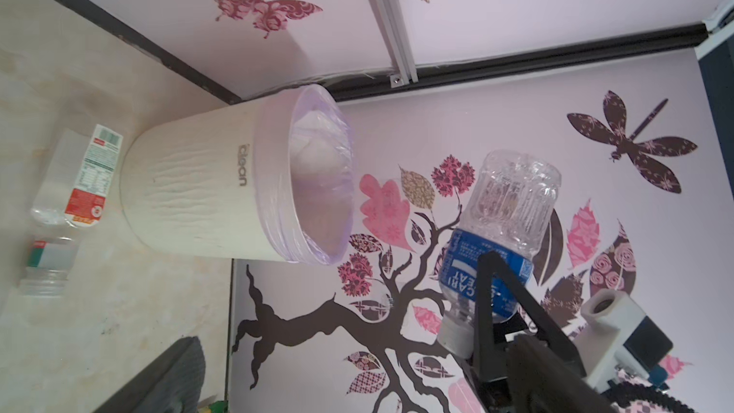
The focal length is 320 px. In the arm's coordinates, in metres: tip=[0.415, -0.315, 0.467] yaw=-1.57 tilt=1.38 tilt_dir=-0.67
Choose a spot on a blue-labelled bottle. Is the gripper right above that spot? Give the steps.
Blue-labelled bottle: pixel (509, 206)
Spot straight below the gripper: left of the picture
Error right in the picture ~ 0.171 m
Error up in the picture ~ 0.088 m
Picture right, in the arm's axes = (cos(yaw), sin(yaw)) = (cos(-1.57), sin(-1.57)) = (0.001, -1.000)
Picture up, in the arm's axes = (-sin(yaw), cos(yaw)) = (1.000, 0.001)
Move = error right * picture right + error up * picture up = 0.171 * (0.001, -1.000) + 0.088 * (1.000, 0.001) = (0.088, -0.171) m
Goal = tip + move = (0.415, -0.315) + (0.088, -0.171) = (0.503, -0.486) m
Distance to move = sqrt(0.088**2 + (-0.171)**2) = 0.192 m
Lined up (within 0.02 m)? 0.192 >= 0.02, so no
